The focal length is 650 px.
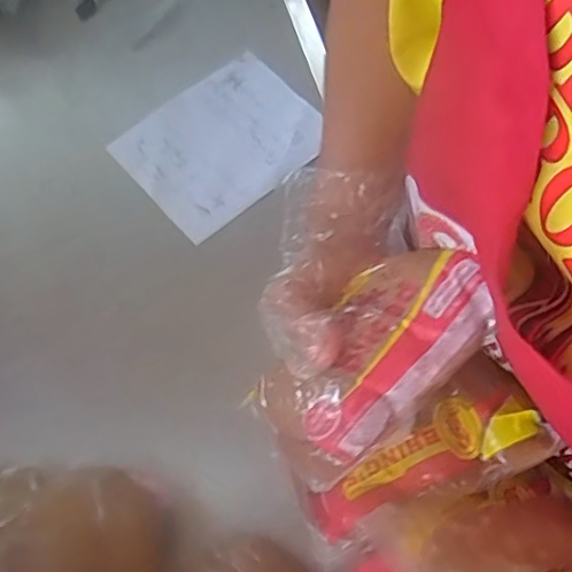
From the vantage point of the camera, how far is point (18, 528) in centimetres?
33.6

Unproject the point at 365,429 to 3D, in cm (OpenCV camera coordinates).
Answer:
(3.5, 6.3, 28.1)

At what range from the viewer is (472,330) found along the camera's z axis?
0.968ft

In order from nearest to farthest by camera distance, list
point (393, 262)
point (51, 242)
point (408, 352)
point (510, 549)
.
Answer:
point (510, 549)
point (408, 352)
point (393, 262)
point (51, 242)

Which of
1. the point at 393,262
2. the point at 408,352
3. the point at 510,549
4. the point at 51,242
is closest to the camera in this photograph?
the point at 510,549

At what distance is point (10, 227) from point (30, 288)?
0.168 ft

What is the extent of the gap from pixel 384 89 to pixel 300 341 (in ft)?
0.474

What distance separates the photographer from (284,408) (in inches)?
12.22

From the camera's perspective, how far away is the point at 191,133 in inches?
19.59

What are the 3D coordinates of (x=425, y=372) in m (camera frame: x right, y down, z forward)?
(0.064, 0.040, 0.291)

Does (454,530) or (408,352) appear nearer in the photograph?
(454,530)

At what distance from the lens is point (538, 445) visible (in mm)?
286

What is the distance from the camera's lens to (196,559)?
1.152 feet

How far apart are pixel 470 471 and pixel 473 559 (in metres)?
0.043

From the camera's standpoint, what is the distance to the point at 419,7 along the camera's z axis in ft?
0.997

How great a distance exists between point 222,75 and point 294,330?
28.1 cm

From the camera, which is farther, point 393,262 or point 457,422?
point 393,262

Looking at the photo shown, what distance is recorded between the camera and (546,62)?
0.674 feet

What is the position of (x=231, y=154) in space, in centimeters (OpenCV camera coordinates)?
(-3.8, -9.4, 48.6)

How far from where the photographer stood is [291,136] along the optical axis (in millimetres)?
492

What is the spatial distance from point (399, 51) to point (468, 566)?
243 millimetres

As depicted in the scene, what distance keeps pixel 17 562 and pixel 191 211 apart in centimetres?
24.7

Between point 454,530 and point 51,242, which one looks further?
point 51,242
